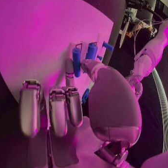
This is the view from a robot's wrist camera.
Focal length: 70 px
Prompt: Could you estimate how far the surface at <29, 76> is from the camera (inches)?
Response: About 2.8in.

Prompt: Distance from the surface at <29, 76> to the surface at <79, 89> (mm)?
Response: About 198mm.

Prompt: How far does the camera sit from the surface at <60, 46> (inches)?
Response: About 3.8in.

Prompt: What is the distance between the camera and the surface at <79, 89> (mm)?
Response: About 260mm.

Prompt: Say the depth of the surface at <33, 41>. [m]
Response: About 0.058m.

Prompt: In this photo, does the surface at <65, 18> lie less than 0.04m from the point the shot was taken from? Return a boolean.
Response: False

